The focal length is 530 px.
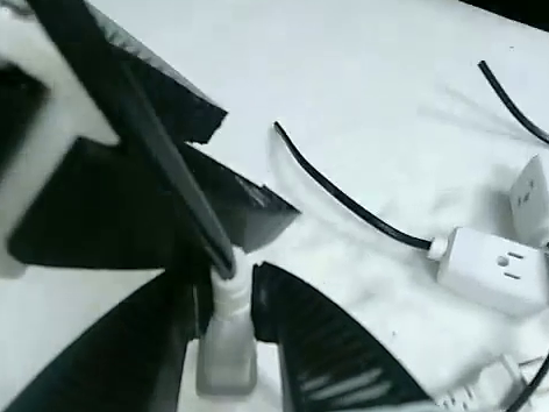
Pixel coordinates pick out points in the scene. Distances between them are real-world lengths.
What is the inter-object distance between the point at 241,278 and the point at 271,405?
0.120 metres

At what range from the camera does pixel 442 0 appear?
0.434 metres

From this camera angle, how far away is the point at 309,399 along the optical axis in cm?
8.6

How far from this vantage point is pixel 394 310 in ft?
0.848

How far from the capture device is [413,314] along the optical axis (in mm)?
258

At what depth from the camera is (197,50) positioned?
38.7cm

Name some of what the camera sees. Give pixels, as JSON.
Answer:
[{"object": "plug", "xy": [227, 346]}]

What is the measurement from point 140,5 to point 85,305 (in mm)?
275

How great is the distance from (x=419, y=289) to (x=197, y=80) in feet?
0.671

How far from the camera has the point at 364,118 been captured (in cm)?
34.3

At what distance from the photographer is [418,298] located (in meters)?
0.263

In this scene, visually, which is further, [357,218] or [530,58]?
[530,58]

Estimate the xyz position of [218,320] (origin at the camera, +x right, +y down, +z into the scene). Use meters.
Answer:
(-0.014, 0.028, 0.131)

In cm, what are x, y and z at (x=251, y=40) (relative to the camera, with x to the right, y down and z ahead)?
(-1.7, -12.6, 39.6)

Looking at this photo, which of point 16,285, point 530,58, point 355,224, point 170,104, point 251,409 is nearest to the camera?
point 170,104

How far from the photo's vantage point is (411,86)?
365mm

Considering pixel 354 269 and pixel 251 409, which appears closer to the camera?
pixel 251 409

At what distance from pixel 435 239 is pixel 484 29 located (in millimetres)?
224
